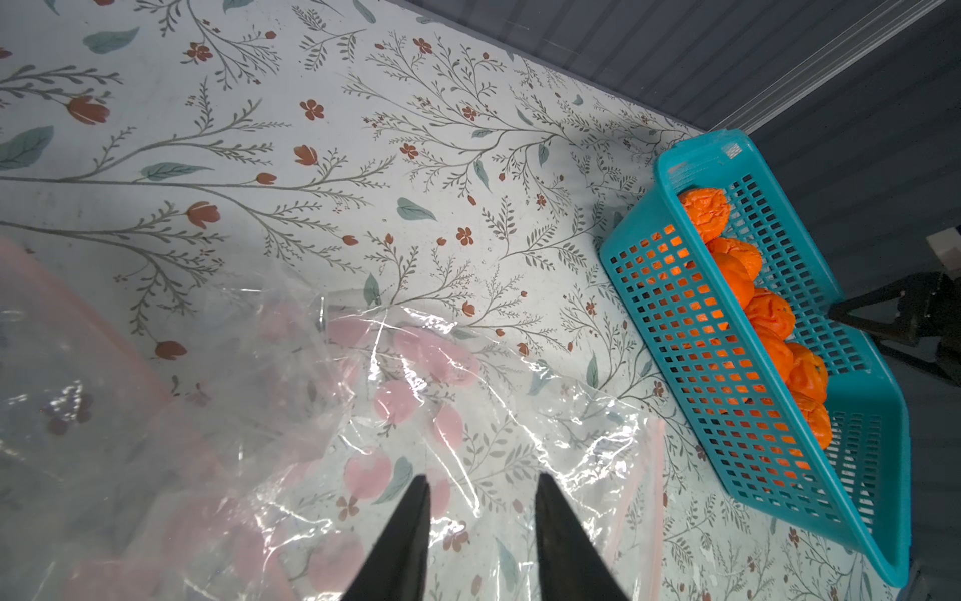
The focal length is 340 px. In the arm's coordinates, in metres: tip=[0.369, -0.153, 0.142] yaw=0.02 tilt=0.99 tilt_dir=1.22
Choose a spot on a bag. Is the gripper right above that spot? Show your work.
Bag: at (416, 363)
Spot straight below the gripper: (376, 478)
Gap right in the picture ≈ 0.018 m
Gap up in the picture ≈ 0.065 m
Picture right, in the arm's axes = (cos(yaw), sin(yaw)) = (cos(0.02), sin(0.02)) = (1.000, 0.020)
Picture up, in the arm's axes = (-sin(yaw), cos(yaw)) = (-0.020, 1.000)
Move = gap right × picture right + gap up × picture up = 0.018 × (1.000, 0.020) + 0.065 × (-0.020, 1.000) = (0.017, 0.065) m
Goal = tip + move = (0.369, -0.153) + (0.017, 0.065) = (0.386, -0.088) m
Length of the move = √(0.017² + 0.065²) = 0.067 m
Lined up (within 0.02 m)? 0.067 ≥ 0.02, so no
